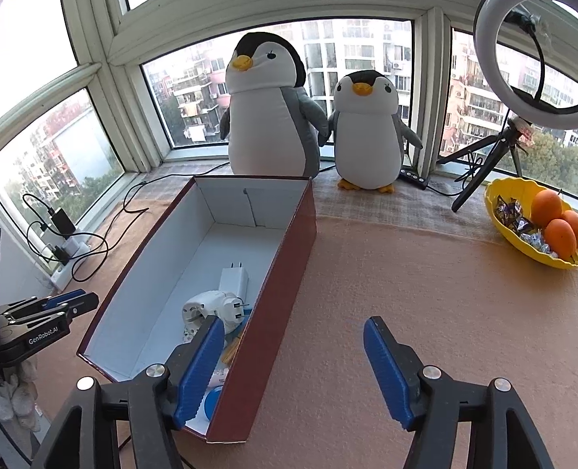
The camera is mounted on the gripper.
<question>Tell me the distance from the viewpoint to the surface at (129, 221). Answer in centimetres. No need to be exact. Digits only.</question>
<answer>51</answer>
<question>What's the z-distance of the surface at (143, 117) from the camera? Answer in centimetres. No need to be exact. Digits only.</question>
<answer>58</answer>
<question>How far apart, point to point, are the surface at (129, 221) and the surface at (87, 261)? Answer in centimetres. No need to be exact. Digits only.</question>
<answer>14</answer>
<question>Say the depth of the surface at (95, 172). Answer in centimetres. No need to be exact. Digits only.</question>
<answer>55</answer>
<question>Find the distance between the surface at (87, 261) and the camera. Answer in centimetres. No need to be exact. Digits only.</question>
<answer>44</answer>
